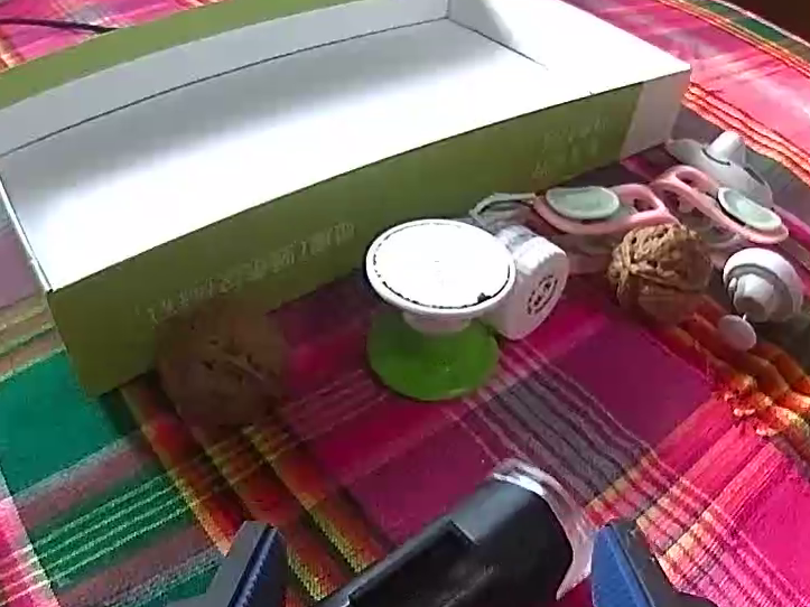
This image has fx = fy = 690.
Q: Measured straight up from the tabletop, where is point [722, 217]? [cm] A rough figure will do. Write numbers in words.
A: Two centimetres
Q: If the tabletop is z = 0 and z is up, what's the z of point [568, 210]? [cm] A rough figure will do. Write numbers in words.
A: Two centimetres
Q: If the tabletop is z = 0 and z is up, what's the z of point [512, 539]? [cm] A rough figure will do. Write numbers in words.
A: Two centimetres
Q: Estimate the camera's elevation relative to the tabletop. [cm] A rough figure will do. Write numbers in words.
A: Thirteen centimetres
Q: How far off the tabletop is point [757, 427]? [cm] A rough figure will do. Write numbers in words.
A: Zero centimetres
